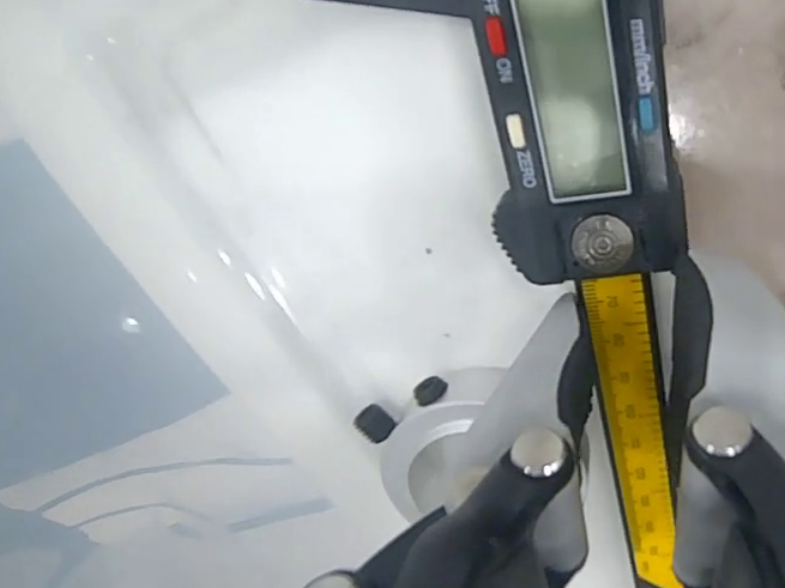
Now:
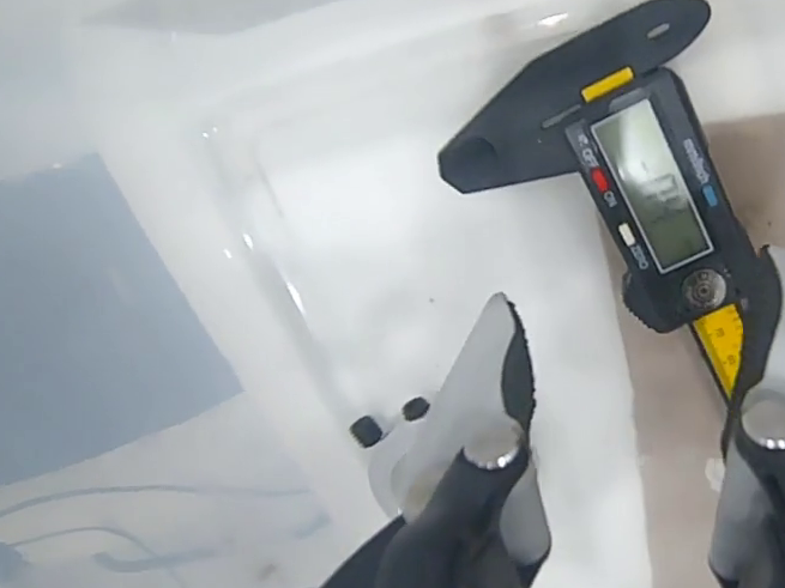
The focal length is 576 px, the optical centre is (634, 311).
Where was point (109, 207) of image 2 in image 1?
[20, 172]
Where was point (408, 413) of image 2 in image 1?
[420, 397]
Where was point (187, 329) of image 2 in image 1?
[143, 317]
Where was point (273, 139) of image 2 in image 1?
[193, 54]
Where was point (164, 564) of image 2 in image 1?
[182, 578]
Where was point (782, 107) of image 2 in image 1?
out of view
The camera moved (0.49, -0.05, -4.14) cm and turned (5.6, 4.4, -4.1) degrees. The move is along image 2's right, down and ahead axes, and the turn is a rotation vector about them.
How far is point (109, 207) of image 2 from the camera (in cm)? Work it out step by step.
Same point in image 1: (20, 172)
Lens distortion: too large to triangulate
Depth: about 14.4 cm
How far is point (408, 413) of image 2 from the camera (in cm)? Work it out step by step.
Same point in image 1: (420, 397)
Lens distortion: small
Without the rotation = (420, 397) rotated by (-5.6, -4.4, 4.1) degrees = (355, 441)
Parallax in x = 355 - 408 = -53 px
Pixels from centre = 355 - 634 = -279 px
Depth = (focal length * move right - pixels from centre * move ahead) / parallax = (576 * 0.49 - (-279) * (-4.14)) / (-53) = (282.24 - 1155.06) / (-53) = -872.82 / (-53) = 16.5 cm
